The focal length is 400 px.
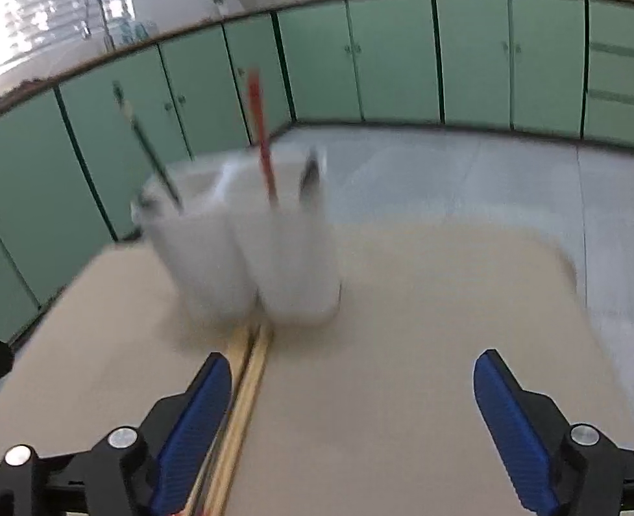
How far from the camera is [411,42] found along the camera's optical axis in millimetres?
1754

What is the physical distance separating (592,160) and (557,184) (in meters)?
0.365

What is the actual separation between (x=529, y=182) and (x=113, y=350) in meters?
1.541

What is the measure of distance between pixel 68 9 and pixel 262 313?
6.893 ft

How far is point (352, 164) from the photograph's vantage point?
1.818 m

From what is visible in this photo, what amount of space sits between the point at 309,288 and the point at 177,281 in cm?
11.3

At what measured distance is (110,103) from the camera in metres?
1.323

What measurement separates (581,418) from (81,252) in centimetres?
160.4

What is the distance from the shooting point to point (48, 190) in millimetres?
1194

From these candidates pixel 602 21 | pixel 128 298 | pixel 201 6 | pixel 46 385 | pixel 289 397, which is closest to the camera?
pixel 289 397

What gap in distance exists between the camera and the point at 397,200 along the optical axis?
147.6 centimetres

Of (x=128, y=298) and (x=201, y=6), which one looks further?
(x=201, y=6)

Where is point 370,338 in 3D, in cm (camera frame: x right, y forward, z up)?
(4.0, 30.1, -6.2)

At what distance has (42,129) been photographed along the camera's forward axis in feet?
3.659

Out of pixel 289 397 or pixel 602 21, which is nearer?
pixel 289 397

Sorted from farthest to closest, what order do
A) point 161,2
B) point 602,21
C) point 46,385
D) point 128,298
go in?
point 161,2, point 602,21, point 128,298, point 46,385

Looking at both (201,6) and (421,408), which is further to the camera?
(201,6)

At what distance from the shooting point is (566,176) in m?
1.402

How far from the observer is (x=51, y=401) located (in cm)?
29.7

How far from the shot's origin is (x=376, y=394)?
0.259m

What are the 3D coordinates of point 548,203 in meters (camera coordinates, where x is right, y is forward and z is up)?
(0.844, 1.273, 0.197)

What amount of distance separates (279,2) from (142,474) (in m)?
3.081

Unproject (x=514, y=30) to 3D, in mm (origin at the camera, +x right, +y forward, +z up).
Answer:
(888, 1449, 1048)
